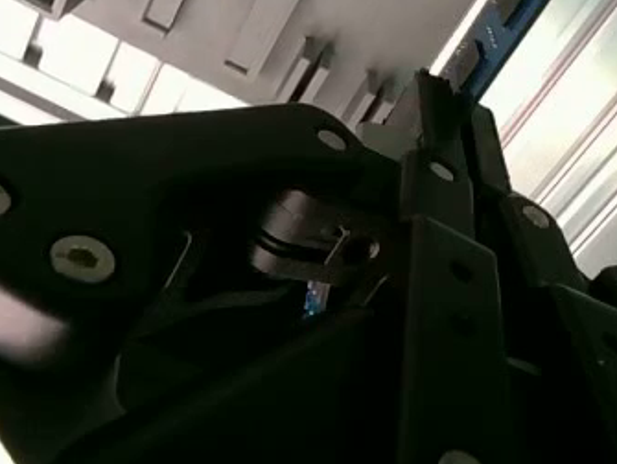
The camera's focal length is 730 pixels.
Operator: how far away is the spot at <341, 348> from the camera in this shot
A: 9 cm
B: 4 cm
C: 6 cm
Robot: A
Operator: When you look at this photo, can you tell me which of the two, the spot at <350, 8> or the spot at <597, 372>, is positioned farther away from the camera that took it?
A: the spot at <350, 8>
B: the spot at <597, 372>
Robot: A
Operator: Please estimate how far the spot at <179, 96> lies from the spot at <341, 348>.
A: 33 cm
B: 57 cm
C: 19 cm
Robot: A
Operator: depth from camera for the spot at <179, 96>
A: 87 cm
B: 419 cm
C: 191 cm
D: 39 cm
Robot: D
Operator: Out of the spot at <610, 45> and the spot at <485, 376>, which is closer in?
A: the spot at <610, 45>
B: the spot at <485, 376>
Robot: B
